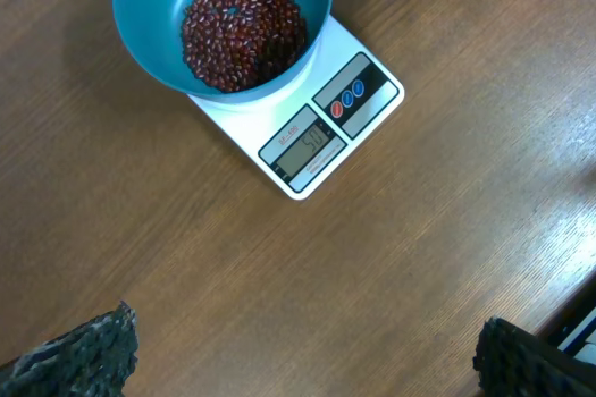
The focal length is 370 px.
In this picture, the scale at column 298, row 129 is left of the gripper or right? Left.
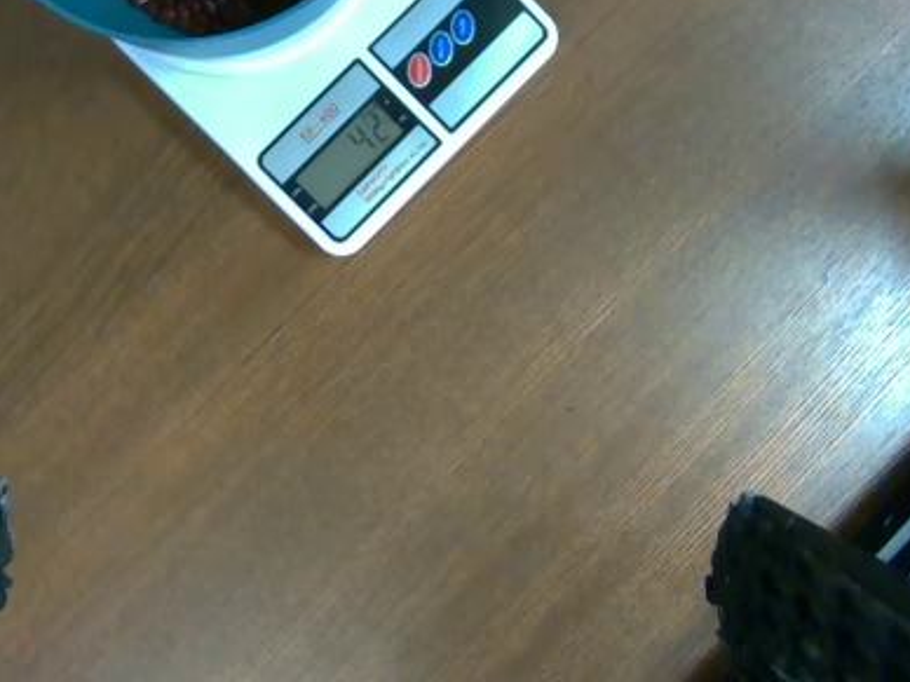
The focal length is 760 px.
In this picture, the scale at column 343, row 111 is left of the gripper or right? Left.
